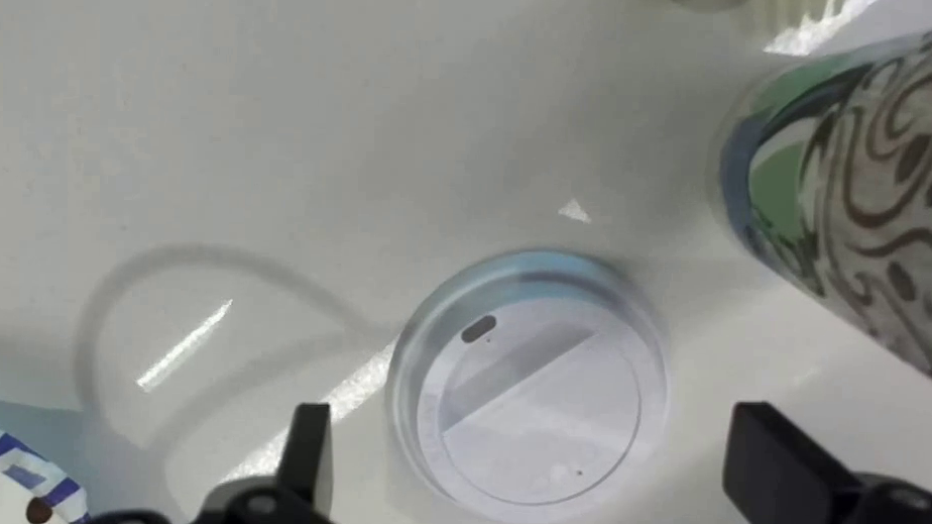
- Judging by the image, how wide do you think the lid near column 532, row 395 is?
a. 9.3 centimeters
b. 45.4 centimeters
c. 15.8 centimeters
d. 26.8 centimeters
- a
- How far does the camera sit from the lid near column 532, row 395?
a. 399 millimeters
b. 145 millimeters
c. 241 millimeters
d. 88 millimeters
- c
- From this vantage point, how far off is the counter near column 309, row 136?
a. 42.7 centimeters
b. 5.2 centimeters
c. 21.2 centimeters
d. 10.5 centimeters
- c
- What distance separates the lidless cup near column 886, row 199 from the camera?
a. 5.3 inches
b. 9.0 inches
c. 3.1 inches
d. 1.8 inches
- a
